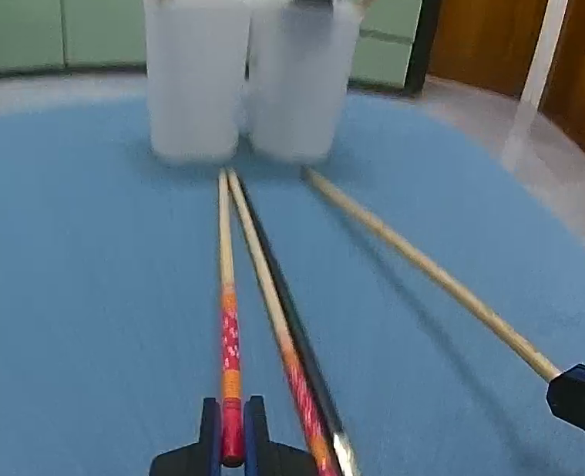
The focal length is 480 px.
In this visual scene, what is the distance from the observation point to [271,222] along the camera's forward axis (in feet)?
0.980

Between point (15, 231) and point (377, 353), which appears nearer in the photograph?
point (377, 353)

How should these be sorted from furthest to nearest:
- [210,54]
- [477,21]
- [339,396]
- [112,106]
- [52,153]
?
[477,21], [112,106], [52,153], [210,54], [339,396]

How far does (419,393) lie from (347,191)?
0.171 meters

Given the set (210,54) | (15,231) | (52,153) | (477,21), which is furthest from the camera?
(477,21)

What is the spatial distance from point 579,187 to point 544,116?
3.165 feet

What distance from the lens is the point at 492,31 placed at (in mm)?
2382

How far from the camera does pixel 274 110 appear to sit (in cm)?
33.4

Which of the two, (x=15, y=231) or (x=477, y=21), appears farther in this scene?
(x=477, y=21)

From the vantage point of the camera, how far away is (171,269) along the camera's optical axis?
24.9 centimetres

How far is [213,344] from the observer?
214 mm

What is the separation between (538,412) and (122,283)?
229 mm

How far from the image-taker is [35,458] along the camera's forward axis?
0.489 feet

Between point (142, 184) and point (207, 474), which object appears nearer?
point (207, 474)

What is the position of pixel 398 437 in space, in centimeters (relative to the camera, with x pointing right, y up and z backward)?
(4.8, -8.5, -18.9)

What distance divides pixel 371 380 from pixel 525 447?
8.6cm

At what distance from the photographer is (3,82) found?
180.1 cm

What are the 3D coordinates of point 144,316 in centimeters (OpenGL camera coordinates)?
(-7.2, -3.8, -21.9)

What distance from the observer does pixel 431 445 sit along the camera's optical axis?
188 millimetres

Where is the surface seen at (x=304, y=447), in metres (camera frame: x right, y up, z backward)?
(0.007, -0.084, -0.178)

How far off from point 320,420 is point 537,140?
7.651 ft

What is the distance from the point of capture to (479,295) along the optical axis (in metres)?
0.276

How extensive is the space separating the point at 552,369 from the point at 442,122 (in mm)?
398
